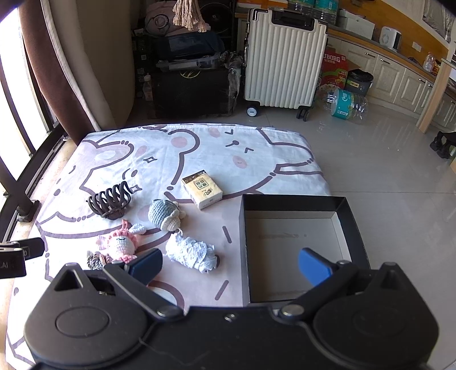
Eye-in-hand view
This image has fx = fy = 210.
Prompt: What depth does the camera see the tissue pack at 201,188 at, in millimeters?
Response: 412 millimeters

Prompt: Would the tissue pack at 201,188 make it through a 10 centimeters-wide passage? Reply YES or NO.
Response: YES

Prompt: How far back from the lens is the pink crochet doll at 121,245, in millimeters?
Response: 300 millimeters

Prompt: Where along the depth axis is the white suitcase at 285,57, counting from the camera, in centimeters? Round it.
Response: 77 centimeters

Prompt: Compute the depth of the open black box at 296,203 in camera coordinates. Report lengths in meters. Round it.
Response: 0.37 meters

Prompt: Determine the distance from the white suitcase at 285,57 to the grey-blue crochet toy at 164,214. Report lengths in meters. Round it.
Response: 0.86 meters

